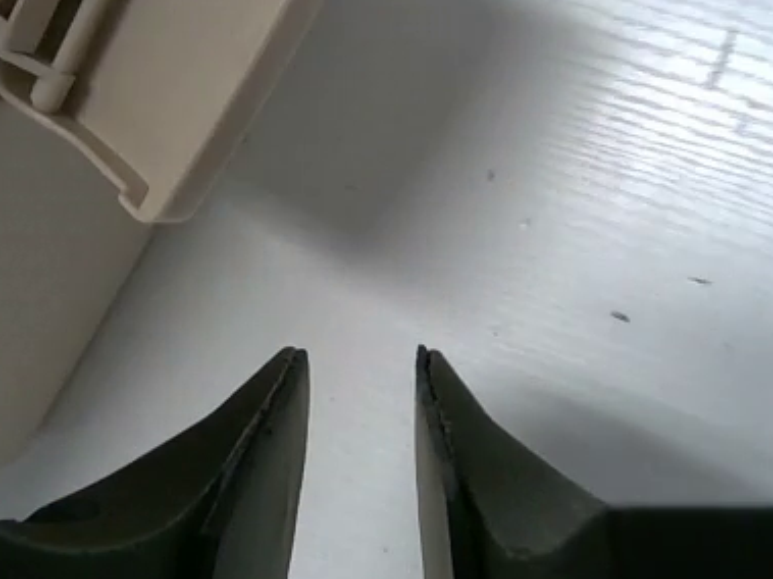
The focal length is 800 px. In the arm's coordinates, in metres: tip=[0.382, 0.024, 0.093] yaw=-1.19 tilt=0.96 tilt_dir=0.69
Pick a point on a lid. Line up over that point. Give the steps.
Lid: pixel (145, 54)
Spot straight below the gripper: (484, 341)
Offset right in the picture ≈ -0.038 m
Offset up in the picture ≈ 0.059 m
Picture right, in the arm's axes = (cos(yaw), sin(yaw)) = (cos(-1.19), sin(-1.19)) = (0.372, -0.928)
Picture up, in the arm's axes = (-sin(yaw), cos(yaw)) = (0.928, 0.372)
Move = offset right × picture right + offset up × picture up = -0.038 × (0.372, -0.928) + 0.059 × (0.928, 0.372) = (0.041, 0.057) m
New position = tip + move = (0.382, 0.024) + (0.041, 0.057) = (0.423, 0.081) m
Length of the move = √(0.041² + 0.057²) = 0.070 m
Already lined up (within 0.02 m)? 0.070 ≥ 0.02, so no
